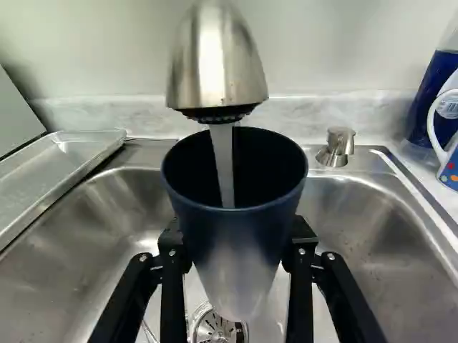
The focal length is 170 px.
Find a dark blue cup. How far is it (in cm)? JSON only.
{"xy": [233, 226], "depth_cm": 7.2}
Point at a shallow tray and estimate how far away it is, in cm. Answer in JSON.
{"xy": [54, 167], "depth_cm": 35.1}
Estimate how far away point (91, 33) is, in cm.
32.7
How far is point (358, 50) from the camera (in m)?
0.293
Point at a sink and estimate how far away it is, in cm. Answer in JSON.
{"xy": [92, 236], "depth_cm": 32.0}
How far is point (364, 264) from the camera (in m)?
0.300
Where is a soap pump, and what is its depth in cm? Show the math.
Position in the image: (335, 146)
Endpoints: (329, 165), (347, 127)
Size in pixels = √((347 - 329)² + (165 - 127)²) = 42 px
Physical size ≈ 6.7 cm
Distance = focal length × physical size / size in pixels = 170 × 6.7 / 42 = 27.1 cm
